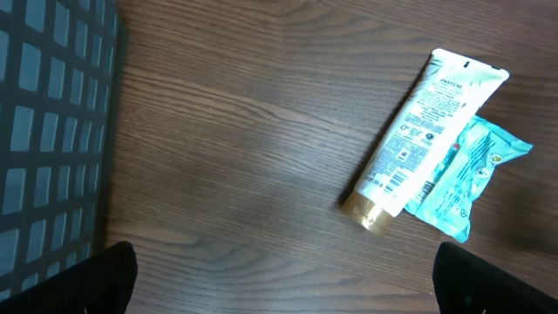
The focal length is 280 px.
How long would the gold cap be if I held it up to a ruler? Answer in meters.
0.046
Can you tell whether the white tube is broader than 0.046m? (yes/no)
Yes.
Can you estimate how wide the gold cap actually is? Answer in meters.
0.023
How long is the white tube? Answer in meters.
0.208
